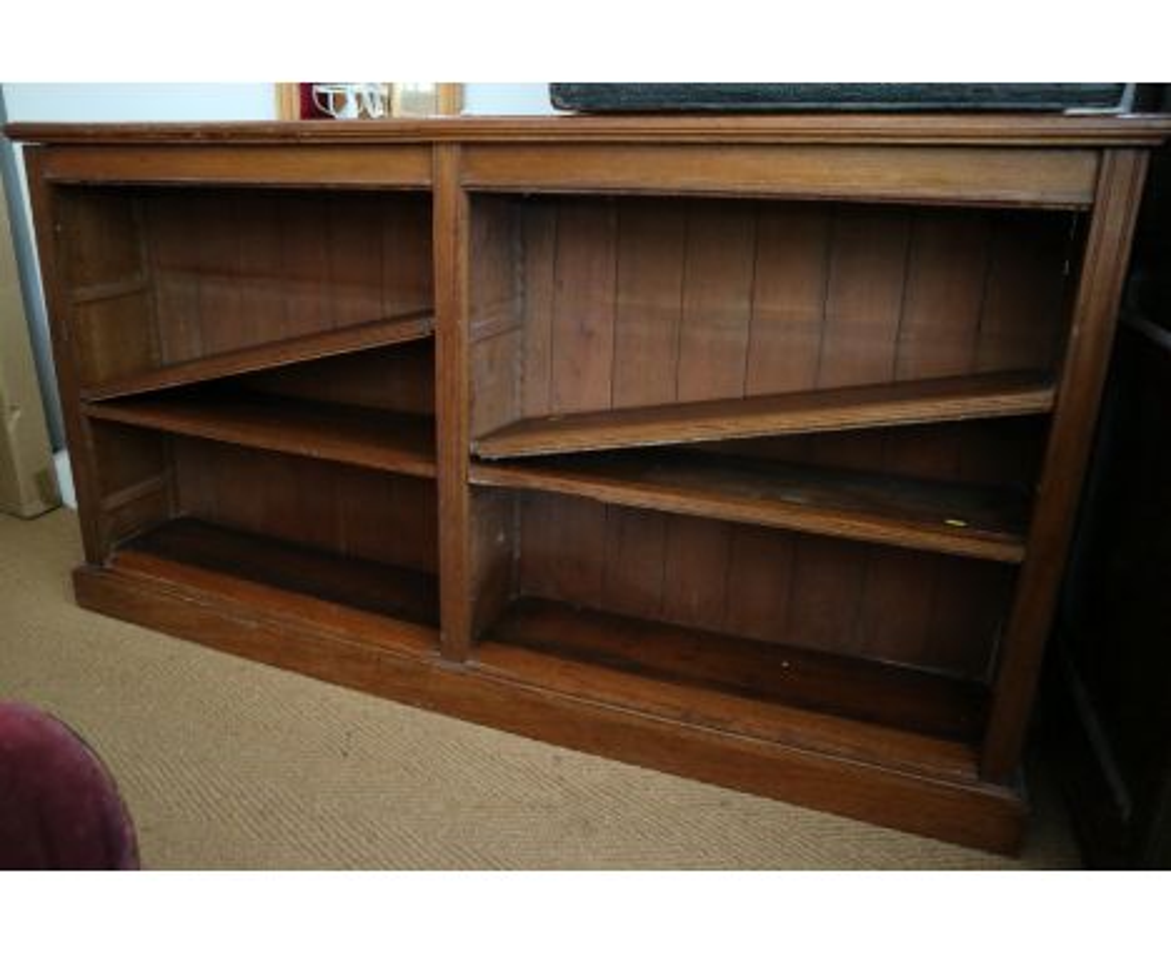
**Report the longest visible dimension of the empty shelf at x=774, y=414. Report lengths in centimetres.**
78.9

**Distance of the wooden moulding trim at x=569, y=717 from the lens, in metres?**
1.966

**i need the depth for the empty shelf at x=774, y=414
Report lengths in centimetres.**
176.4

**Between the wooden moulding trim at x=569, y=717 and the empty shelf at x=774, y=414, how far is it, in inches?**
22.3

